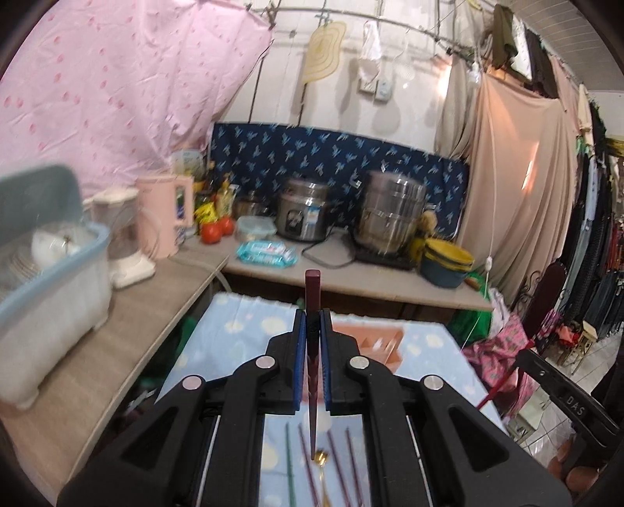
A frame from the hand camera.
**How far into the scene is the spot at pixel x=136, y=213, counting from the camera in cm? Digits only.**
50.8

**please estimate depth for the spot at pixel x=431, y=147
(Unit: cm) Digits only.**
120.7

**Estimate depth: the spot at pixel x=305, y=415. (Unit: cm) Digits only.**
33.6

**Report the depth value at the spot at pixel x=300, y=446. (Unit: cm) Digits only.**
27.9

